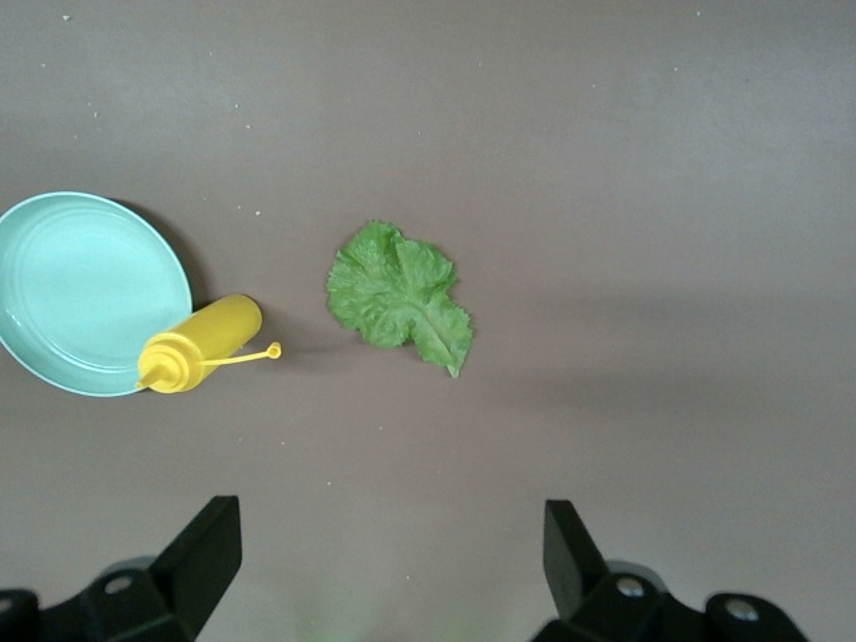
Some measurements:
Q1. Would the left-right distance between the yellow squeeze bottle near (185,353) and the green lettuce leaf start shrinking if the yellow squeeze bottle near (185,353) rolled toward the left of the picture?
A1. no

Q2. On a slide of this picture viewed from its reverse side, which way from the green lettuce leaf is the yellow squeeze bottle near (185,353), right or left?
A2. right

